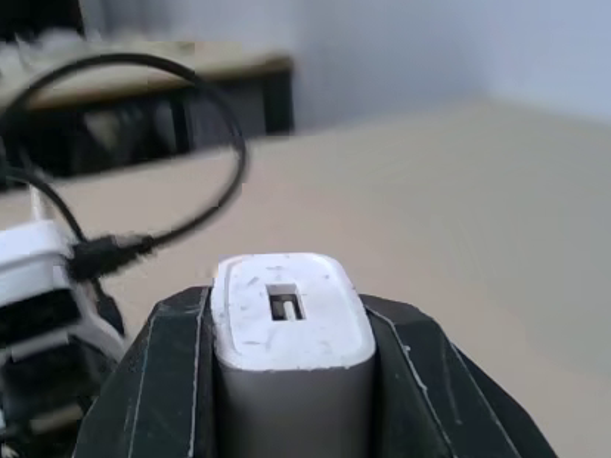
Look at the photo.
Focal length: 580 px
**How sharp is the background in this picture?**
Blurry and out of focus

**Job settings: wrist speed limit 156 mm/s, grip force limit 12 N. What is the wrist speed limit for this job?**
156 mm/s

**camera to the point at (385,383) distance pls**
It's roughly 77 mm from the lens.

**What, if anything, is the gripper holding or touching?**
It seems to be holding a pale, boxy object with rounded corners and a small square hole in its top.

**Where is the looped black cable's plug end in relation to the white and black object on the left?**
The cable's plug end is right next to the white and black object, at its upper right side.

